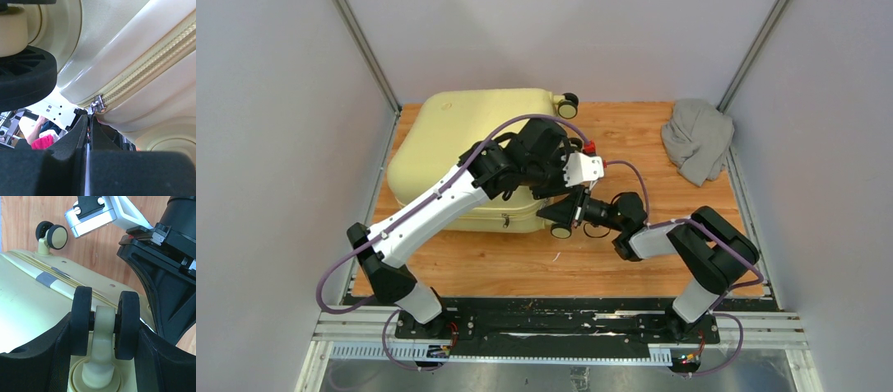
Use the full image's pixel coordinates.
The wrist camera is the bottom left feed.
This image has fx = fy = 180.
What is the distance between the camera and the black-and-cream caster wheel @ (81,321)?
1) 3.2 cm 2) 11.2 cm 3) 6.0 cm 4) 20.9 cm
2
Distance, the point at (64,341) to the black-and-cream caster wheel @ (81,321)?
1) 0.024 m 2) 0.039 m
1
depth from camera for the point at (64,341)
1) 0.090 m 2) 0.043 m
1
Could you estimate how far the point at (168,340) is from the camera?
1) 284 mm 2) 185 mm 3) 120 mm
2
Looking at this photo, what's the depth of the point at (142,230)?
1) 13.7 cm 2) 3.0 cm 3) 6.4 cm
1
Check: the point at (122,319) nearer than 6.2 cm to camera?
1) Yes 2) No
2
